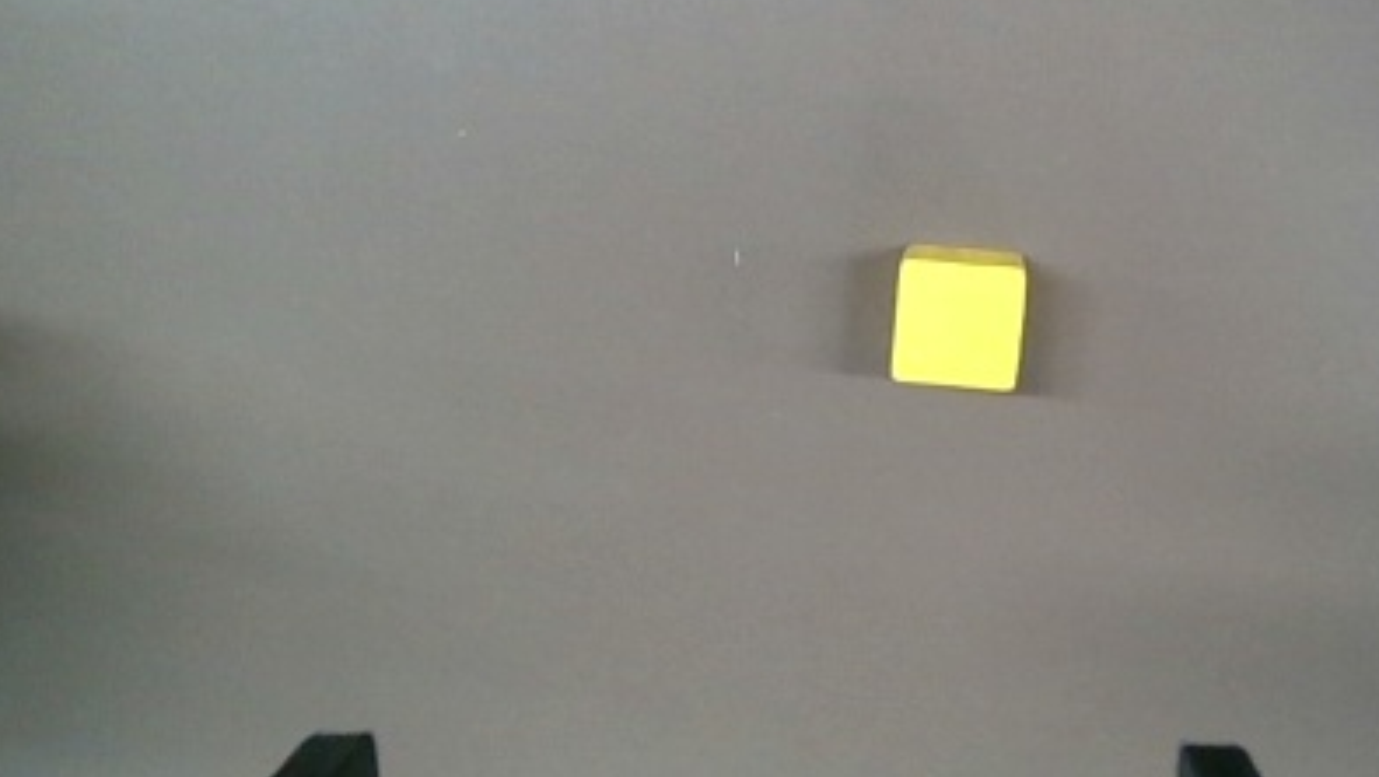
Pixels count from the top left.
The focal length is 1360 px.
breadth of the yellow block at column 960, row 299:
4.9cm
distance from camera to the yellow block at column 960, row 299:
53.3cm
